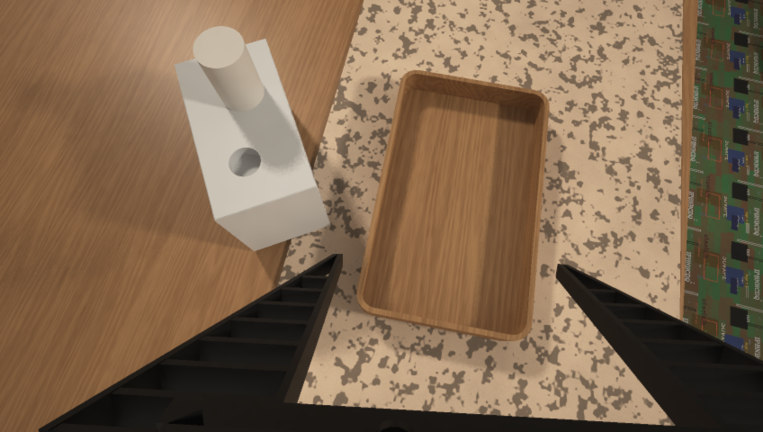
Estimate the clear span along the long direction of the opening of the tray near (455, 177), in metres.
0.160
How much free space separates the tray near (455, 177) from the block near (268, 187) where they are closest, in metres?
0.027
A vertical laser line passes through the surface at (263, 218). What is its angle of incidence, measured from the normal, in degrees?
90
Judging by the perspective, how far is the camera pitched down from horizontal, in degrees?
73
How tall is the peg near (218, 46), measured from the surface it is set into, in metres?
0.036
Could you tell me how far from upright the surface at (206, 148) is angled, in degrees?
90
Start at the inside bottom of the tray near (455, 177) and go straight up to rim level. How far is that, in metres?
0.018
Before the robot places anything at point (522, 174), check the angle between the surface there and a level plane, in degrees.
0
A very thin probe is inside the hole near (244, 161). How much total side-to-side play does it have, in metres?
0.016
